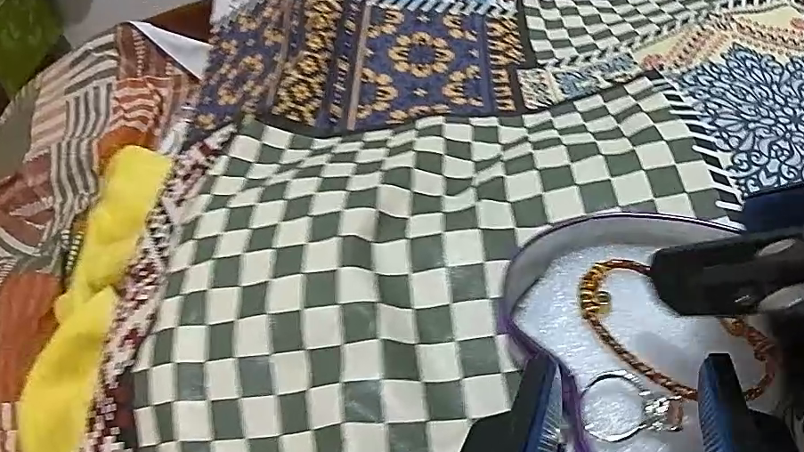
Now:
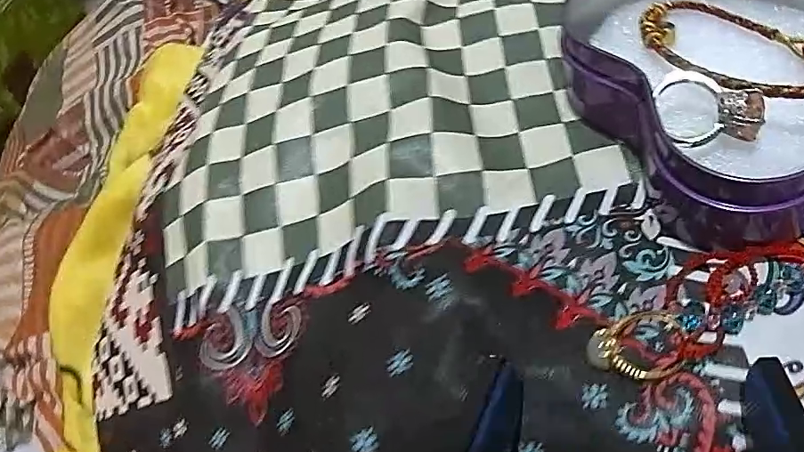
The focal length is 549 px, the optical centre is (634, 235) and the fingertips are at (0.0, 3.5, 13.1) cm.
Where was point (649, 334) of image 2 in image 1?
out of view
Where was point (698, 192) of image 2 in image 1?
out of view
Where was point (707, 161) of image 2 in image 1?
out of view
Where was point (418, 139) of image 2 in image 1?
[368, 383]
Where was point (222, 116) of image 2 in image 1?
[184, 308]
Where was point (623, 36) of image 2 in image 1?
[562, 304]
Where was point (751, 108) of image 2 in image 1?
[672, 416]
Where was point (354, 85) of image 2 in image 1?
[308, 311]
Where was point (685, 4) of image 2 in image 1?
[625, 263]
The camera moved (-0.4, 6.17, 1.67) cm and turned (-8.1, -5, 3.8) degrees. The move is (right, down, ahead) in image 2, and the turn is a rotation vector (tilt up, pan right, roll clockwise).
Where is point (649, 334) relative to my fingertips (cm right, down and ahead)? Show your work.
In image 1: out of view, so can't triangulate
Depth ≈ 14.0 cm
Right of the camera = (x − centre x) × depth ÷ focal length = (649 − 634) × 14.0 ÷ 549 = 0.4 cm
Down from the camera = (y − centre y) × depth ÷ focal length = (334 − 235) × 14.0 ÷ 549 = 2.5 cm
From the fingertips = (right, down, depth) − fingertips = (0.4, 2.5, 14.0) − (0.0, 3.5, 13.1) = (0.4, -1.0, 0.9) cm
Between the fingers? maybe
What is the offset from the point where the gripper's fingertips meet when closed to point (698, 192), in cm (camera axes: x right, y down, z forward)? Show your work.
In image 1: out of view, so can't triangulate
Depth ≈ 13.6 cm
Right of the camera = (x − centre x) × depth ÷ focal length = (698 − 634) × 13.6 ÷ 549 = 1.6 cm
Down from the camera = (y − centre y) × depth ÷ focal length = (192 − 235) × 13.6 ÷ 549 = -1.1 cm
From the fingertips = (right, down, depth) − fingertips = (1.6, -1.1, 13.6) − (0.0, 3.5, 13.1) = (1.6, -4.6, 0.5) cm
Between the fingers? no
